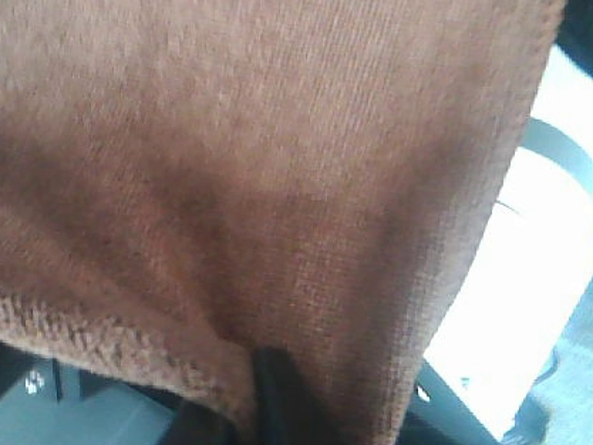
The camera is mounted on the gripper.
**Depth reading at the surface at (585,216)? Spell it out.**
Forty-three centimetres.

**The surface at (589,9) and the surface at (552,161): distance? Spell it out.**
Twenty-five centimetres.

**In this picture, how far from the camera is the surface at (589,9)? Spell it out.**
Seventeen centimetres.

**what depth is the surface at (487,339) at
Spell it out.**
Forty-eight centimetres.

